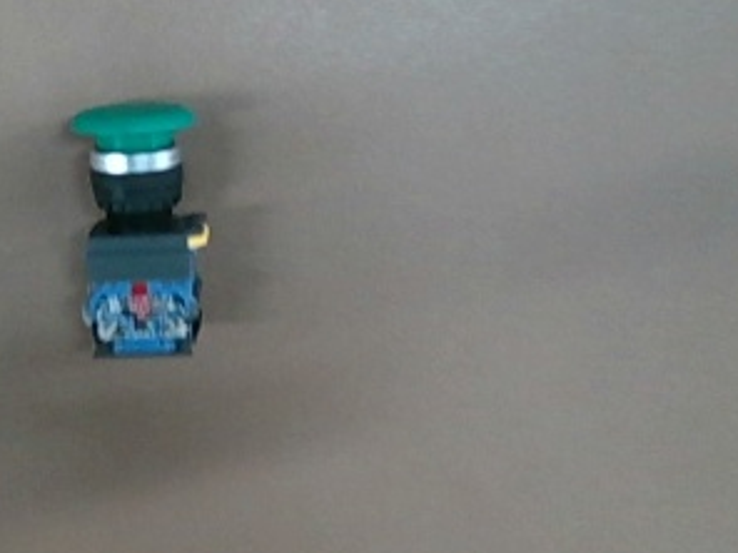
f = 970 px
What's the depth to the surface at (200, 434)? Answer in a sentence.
The z-distance from the camera to the surface at (200, 434) is 0.341 m.
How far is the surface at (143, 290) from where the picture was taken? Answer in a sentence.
The surface at (143, 290) sits 0.302 m from the camera.
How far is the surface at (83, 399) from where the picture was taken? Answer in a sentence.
Relative to the camera, the surface at (83, 399) sits at a depth of 0.334 m.
